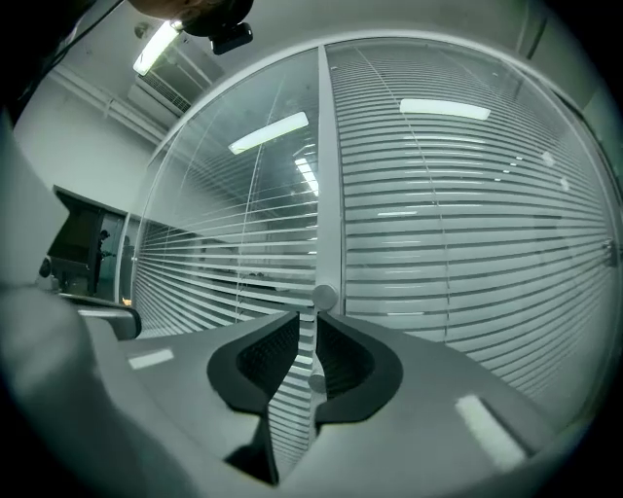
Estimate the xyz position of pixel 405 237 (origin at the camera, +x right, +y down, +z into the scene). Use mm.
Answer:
(126, -9, 177)

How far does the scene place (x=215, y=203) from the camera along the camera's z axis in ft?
1.105

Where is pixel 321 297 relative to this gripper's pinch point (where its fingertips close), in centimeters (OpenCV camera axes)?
(2.0, 1.3, 7.1)

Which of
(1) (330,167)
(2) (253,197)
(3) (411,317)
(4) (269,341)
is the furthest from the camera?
(2) (253,197)

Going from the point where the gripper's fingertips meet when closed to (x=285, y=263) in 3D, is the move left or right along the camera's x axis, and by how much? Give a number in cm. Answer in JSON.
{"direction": "left", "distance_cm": 3.6}

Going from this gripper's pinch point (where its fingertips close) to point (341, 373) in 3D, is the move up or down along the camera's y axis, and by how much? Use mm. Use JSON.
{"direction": "down", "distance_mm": 29}

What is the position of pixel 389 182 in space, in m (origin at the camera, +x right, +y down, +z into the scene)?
(0.120, -0.095, 0.199)

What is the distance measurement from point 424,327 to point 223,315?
346mm

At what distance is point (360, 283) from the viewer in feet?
0.607

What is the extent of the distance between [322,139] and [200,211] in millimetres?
373

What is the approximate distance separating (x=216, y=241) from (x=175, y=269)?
209 millimetres

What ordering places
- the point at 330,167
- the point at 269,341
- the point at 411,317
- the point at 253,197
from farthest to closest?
1. the point at 253,197
2. the point at 330,167
3. the point at 411,317
4. the point at 269,341

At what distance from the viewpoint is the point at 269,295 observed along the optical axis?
23.5 centimetres

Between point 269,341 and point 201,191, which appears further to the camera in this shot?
point 201,191

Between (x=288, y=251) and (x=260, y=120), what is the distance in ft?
1.437

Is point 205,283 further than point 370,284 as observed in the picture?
Yes

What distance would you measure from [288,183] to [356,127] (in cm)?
17.6

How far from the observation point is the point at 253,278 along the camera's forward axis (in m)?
0.252

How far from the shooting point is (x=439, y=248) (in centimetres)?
15.8

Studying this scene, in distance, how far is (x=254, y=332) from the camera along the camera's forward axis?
0.070 metres

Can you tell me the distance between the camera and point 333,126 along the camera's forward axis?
9.24 inches

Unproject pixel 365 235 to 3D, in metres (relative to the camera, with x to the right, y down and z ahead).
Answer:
(0.075, -0.012, 0.195)

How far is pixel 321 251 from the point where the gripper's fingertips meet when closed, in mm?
100

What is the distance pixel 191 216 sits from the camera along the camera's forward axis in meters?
0.368

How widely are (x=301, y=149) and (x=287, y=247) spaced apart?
0.211m

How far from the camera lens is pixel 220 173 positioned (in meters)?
0.362
